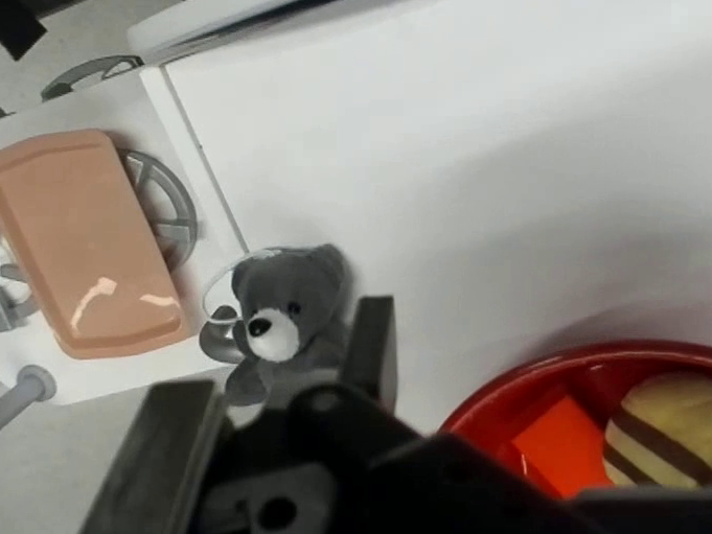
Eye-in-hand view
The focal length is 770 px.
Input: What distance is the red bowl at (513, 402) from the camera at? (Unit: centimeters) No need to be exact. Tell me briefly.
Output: The camera sees the red bowl at (513, 402) at a depth of 26 cm.
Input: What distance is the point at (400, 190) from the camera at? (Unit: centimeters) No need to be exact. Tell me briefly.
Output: The camera sees the point at (400, 190) at a depth of 28 cm.
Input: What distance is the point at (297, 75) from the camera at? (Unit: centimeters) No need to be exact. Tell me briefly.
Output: The camera sees the point at (297, 75) at a depth of 27 cm.
